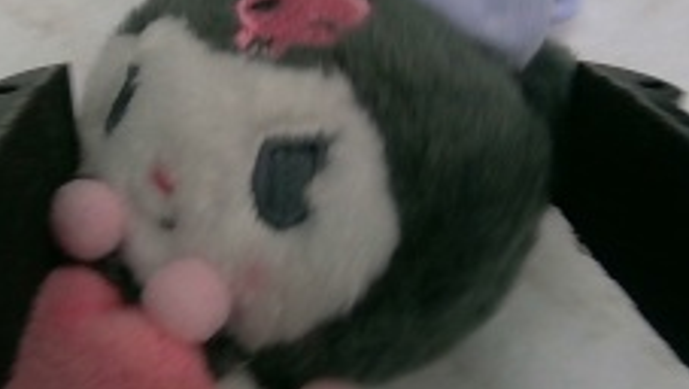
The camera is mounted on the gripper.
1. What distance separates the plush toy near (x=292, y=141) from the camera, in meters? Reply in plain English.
The plush toy near (x=292, y=141) lies at roughly 0.087 meters from the camera.
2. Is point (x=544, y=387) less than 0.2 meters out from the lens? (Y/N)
Y.
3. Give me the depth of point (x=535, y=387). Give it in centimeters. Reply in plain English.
In camera coordinates, point (x=535, y=387) has a depth of 11.8 centimeters.
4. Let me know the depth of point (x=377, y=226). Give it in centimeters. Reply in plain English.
Point (x=377, y=226) has a depth from the camera of 8.8 centimeters.
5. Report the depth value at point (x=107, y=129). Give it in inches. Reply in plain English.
Looking through the camera, point (x=107, y=129) is about 3.2 inches away.
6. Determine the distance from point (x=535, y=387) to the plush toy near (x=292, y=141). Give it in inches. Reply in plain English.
Point (x=535, y=387) and the plush toy near (x=292, y=141) sit about 2.5 inches from each other.
